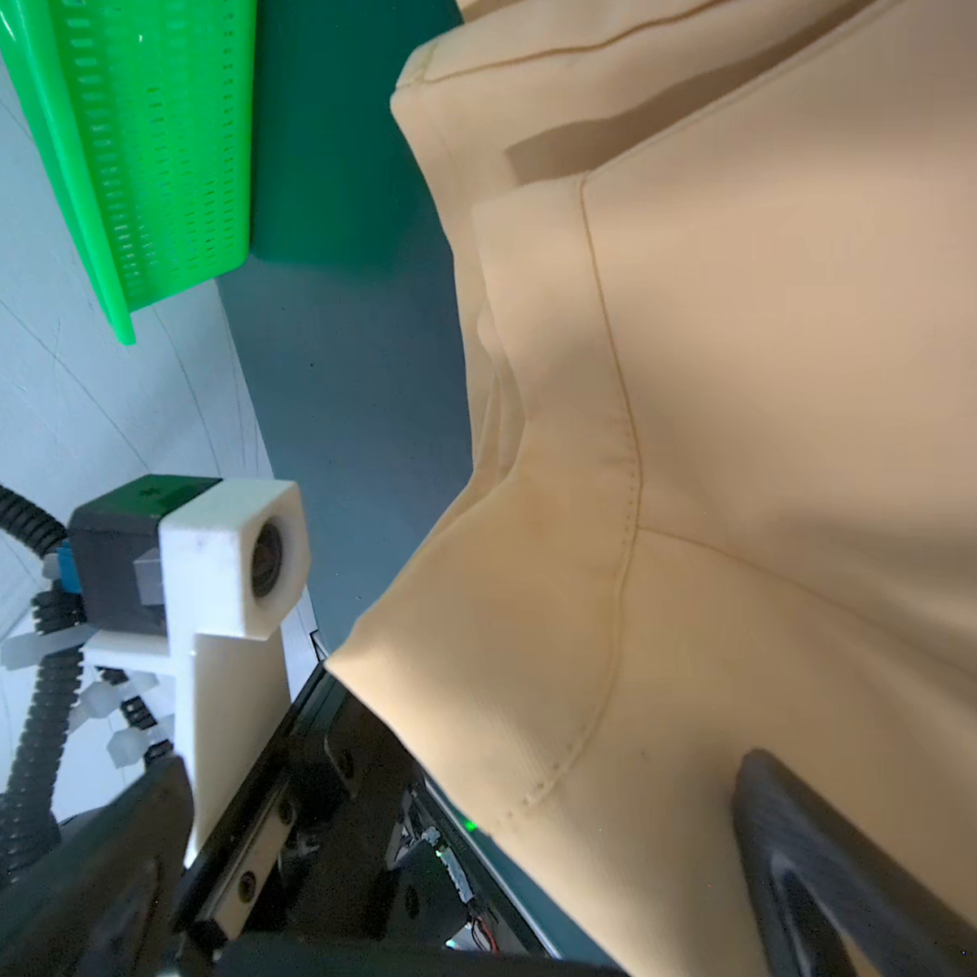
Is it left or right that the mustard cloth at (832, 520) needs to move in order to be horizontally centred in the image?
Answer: Left
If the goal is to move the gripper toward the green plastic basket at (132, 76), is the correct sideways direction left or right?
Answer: Left
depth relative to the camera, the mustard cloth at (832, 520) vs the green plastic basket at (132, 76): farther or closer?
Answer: Closer
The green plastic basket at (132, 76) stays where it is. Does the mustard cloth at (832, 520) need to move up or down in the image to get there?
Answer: Up
